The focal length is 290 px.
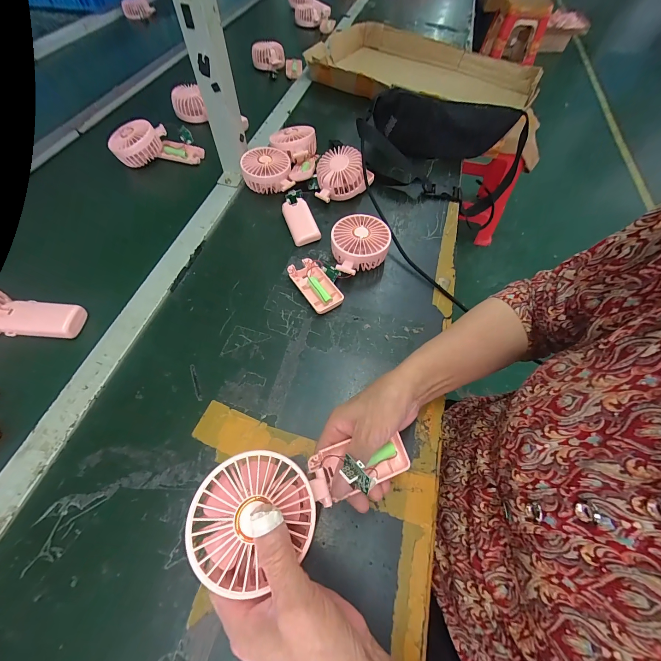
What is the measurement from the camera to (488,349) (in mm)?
307

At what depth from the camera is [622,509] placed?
0.17m

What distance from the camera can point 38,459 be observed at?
30.8 cm

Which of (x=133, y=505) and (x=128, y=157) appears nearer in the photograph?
(x=133, y=505)

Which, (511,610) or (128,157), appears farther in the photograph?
(128,157)

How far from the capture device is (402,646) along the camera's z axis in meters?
0.24

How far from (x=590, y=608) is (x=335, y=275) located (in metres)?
0.38

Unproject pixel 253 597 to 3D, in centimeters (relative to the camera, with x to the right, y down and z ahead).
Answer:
(-4.9, 17.1, 18.8)

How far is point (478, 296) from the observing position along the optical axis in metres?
1.45

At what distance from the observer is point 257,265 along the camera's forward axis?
466 millimetres

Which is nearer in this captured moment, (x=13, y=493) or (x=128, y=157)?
(x=13, y=493)

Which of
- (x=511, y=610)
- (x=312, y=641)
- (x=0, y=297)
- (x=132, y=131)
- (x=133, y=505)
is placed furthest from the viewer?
(x=132, y=131)

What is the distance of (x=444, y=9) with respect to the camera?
1133mm

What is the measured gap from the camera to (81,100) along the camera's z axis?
103.2 cm

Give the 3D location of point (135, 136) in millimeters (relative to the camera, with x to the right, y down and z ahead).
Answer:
(-368, -365, 552)

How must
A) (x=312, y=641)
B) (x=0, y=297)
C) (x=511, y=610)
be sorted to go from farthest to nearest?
(x=0, y=297) → (x=511, y=610) → (x=312, y=641)

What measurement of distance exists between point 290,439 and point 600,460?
260 millimetres

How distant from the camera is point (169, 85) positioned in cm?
63.3

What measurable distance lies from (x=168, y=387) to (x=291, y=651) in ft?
0.92

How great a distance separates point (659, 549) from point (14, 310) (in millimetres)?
638

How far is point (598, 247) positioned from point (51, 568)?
55.9 cm

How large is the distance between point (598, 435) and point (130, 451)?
1.371 ft

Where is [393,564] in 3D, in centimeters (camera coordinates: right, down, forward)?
(5.9, 21.7, 27.2)
